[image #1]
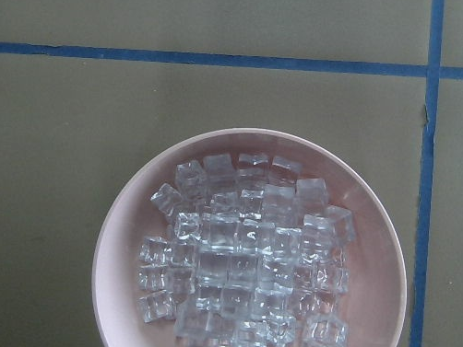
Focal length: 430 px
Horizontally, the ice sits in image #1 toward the left.
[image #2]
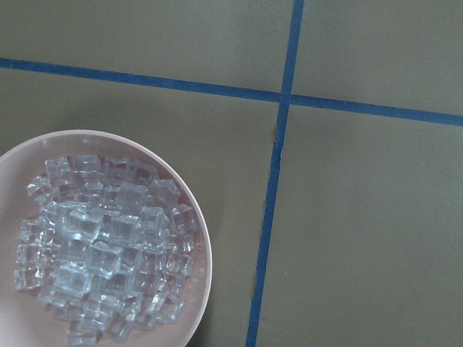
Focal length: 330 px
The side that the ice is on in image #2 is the left.
